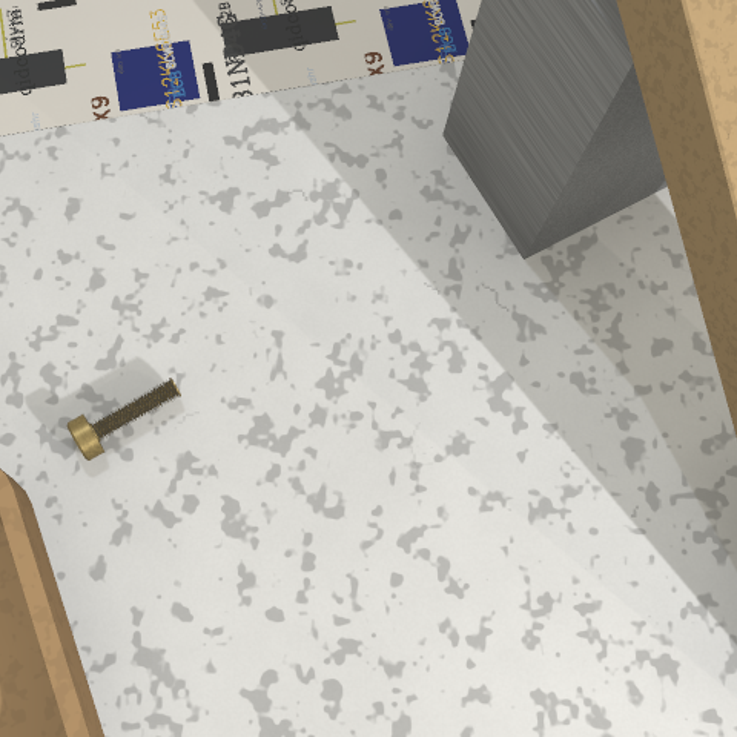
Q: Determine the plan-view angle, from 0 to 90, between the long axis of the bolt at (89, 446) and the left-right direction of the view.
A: 32 deg
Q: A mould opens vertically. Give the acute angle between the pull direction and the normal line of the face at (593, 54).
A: 90 deg
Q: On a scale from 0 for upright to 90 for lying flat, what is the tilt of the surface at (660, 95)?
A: 0 deg
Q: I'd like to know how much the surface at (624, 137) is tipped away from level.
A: 90 deg
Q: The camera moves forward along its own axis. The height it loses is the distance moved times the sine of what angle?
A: 72 deg
